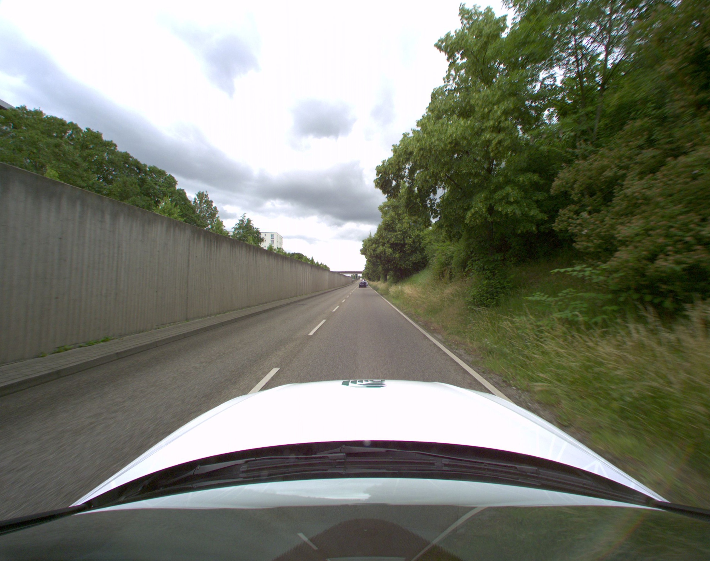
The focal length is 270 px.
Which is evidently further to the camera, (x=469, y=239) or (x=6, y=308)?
(x=469, y=239)

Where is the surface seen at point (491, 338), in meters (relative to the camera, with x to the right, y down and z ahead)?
(2.64, 1.17, 5.33)

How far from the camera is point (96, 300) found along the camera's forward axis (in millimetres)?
5906

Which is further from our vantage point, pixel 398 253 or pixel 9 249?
pixel 398 253

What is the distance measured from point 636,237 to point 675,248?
0.51 metres

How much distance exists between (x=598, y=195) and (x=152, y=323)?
35.9 ft

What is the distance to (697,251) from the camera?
10.5 ft

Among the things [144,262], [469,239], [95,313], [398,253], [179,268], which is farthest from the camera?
[398,253]

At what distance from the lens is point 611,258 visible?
12.1ft

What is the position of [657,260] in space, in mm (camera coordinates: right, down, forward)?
(3621, -215, 3230)

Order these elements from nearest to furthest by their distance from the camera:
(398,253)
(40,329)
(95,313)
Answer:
(40,329) < (95,313) < (398,253)

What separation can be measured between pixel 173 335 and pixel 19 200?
3828 mm

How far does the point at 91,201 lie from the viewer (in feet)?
18.9

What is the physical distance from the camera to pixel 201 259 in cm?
985

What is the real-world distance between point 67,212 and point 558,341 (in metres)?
9.11

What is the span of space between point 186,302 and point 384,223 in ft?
67.7

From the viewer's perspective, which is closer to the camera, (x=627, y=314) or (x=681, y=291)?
(x=681, y=291)

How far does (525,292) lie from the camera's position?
7400 mm

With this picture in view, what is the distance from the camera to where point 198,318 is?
9668 millimetres

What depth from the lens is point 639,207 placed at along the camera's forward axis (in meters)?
3.66

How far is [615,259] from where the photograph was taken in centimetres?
366

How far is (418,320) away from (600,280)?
20.9 feet

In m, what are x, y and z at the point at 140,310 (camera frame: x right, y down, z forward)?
(-5.89, 0.84, 7.14)
